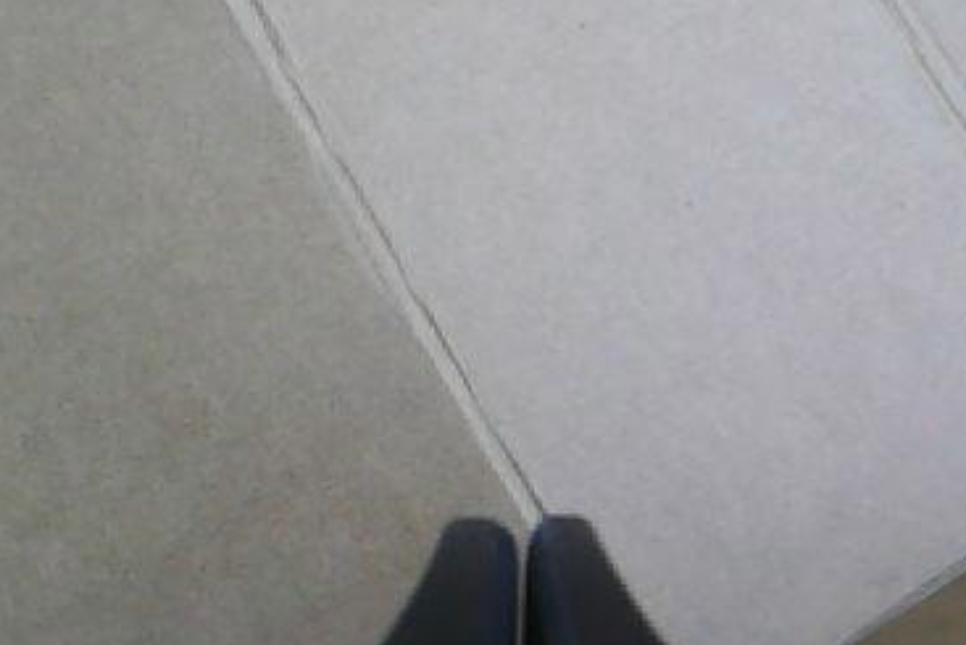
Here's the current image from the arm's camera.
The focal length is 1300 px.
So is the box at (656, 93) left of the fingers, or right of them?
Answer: right
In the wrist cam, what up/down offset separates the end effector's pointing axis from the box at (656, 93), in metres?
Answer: 0.021 m up
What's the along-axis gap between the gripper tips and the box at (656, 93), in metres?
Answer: approximately 0.123 m
